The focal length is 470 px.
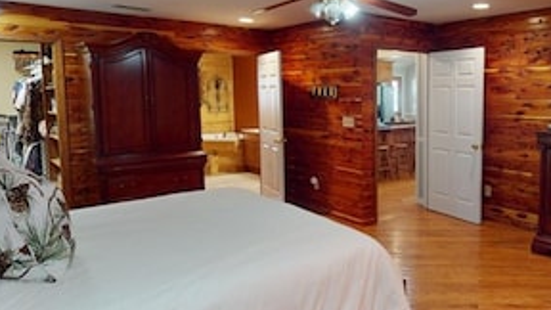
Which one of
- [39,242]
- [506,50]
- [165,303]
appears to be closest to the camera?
[165,303]

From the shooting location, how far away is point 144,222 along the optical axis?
9.37 ft

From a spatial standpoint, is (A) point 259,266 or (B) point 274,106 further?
(B) point 274,106

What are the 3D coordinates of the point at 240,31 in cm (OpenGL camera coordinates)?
(-34, 149, -597)

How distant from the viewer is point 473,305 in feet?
9.64

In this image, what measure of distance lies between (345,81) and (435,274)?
2255 mm

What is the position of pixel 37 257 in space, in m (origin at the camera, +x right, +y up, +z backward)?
(-0.86, -0.39, -2.15)

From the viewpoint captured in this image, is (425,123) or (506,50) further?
(425,123)

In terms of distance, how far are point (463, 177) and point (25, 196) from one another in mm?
3989

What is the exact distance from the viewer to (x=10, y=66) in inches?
310

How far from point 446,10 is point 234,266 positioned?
10.8ft

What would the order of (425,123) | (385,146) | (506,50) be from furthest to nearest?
(385,146)
(425,123)
(506,50)

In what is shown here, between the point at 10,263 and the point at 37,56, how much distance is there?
5249mm

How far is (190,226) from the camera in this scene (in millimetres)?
2704

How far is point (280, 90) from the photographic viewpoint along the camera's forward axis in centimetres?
549

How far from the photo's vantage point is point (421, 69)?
5.33m

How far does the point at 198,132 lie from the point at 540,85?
135 inches

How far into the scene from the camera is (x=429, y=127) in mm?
5292

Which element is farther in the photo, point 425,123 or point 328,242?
point 425,123

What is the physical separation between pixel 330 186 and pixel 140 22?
2611 millimetres

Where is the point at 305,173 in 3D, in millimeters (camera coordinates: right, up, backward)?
(421, -214, -5784)

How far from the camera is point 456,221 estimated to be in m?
4.86

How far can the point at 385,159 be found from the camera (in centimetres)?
716
